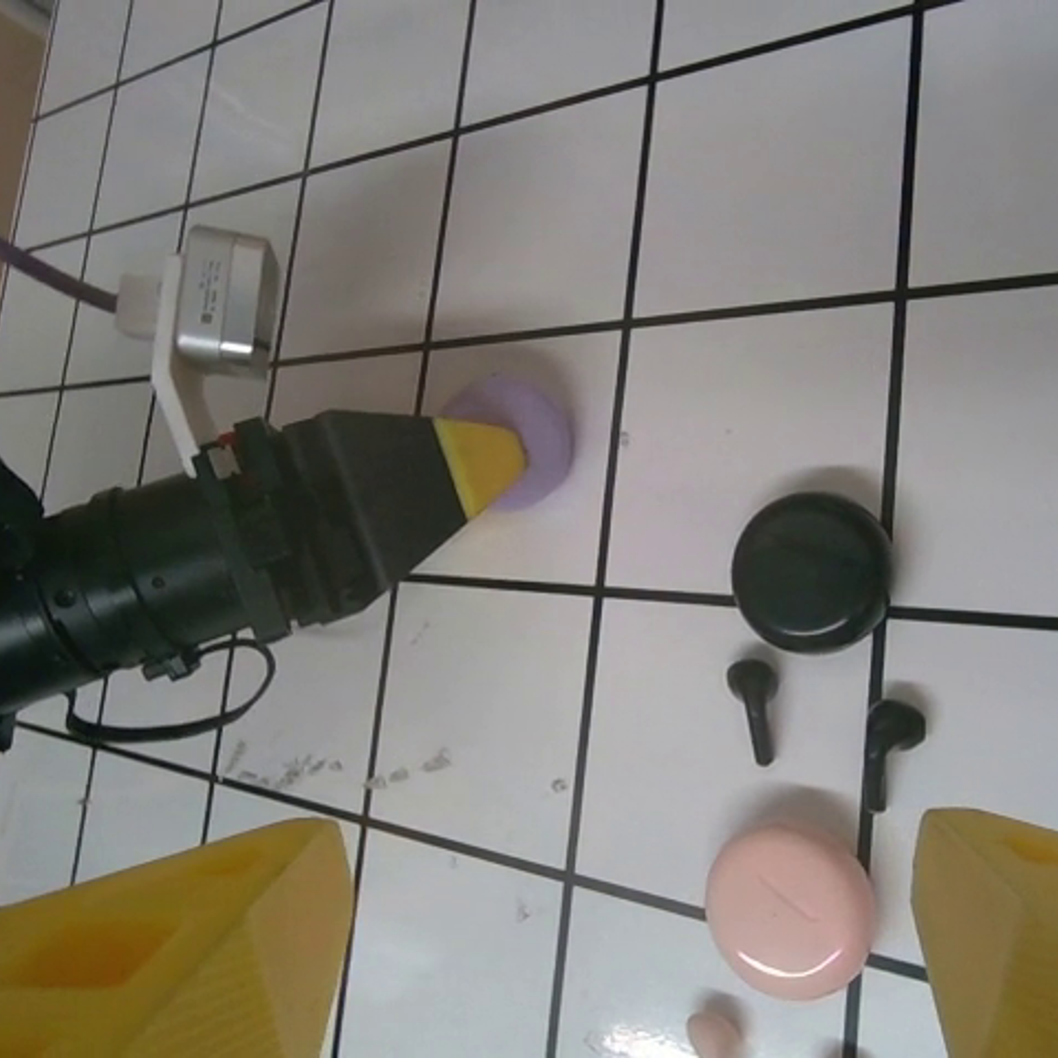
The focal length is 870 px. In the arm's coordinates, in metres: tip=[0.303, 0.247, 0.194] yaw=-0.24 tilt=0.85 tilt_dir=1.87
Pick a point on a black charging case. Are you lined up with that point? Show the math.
Black charging case: pixel (810, 567)
Spot straight below the gripper: (953, 786)
Gap right in the picture ≈ -0.030 m
Gap up in the picture ≈ 0.063 m
Picture right, in the arm's axes = (cos(yaw), sin(yaw)) = (cos(-0.24), sin(-0.24)) = (0.971, -0.238)
Picture up, in the arm's axes = (-sin(yaw), cos(yaw)) = (0.238, 0.971)
Move = gap right × picture right + gap up × picture up = -0.030 × (0.971, -0.238) + 0.063 × (0.238, 0.971) = (-0.014, 0.068) m
Target = tip + move = (0.303, 0.247) + (-0.014, 0.068) = (0.289, 0.315) m
Length of the move = √((-0.014)² + 0.068²) = 0.069 m
Lined up (within 0.02 m)? 0.069 ≥ 0.02, so no
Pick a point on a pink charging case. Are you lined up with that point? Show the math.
Pink charging case: pixel (787, 913)
Spot straight below the gripper: (953, 786)
Gap right in the picture ≈ -0.044 m
Gap up in the picture ≈ -0.034 m
Picture right, in the arm's axes = (cos(yaw), sin(yaw)) = (cos(-0.24), sin(-0.24)) = (0.971, -0.238)
Picture up, in the arm's axes = (-sin(yaw), cos(yaw)) = (0.238, 0.971)
Move = gap right × picture right + gap up × picture up = -0.044 × (0.971, -0.238) + (-0.034) × (0.238, 0.971) = (-0.051, -0.023) m
Target = tip + move = (0.303, 0.247) + (-0.051, -0.023) = (0.252, 0.224) m
Length of the move = √((-0.051)² + (-0.023)²) = 0.056 m
Lined up (within 0.02 m)? 0.056 ≥ 0.02, so no
